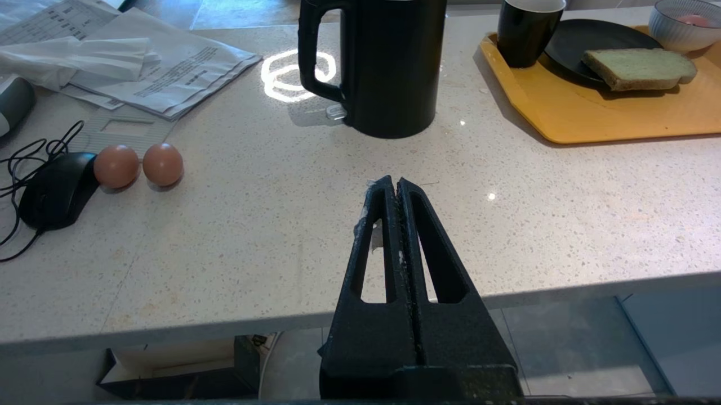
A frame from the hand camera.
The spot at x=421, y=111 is 34 millimetres above the work surface.
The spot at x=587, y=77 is 19 millimetres above the work surface.
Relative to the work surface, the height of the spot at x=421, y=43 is 127 millimetres.
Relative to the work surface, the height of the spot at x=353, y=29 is 137 millimetres.
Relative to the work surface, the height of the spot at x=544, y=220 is 0 millimetres.
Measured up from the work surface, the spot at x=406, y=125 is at 19 millimetres.
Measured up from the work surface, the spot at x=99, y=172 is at 29 millimetres.
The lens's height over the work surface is 331 millimetres.
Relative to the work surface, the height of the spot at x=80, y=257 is 0 millimetres.
